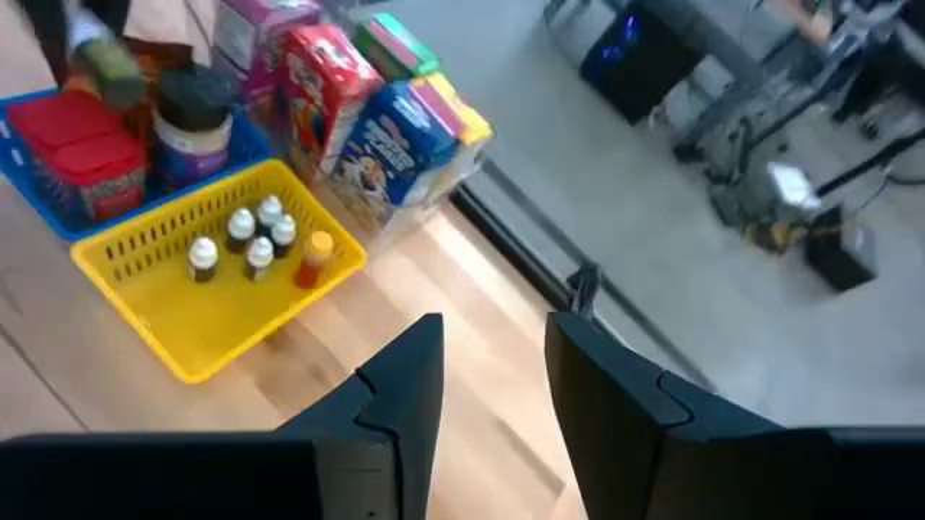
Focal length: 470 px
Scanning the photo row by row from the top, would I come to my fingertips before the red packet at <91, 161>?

no

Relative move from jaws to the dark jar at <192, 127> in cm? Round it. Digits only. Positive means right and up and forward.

-19, 3, 22

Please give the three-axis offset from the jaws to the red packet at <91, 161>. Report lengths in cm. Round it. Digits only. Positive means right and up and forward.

-23, 1, 19

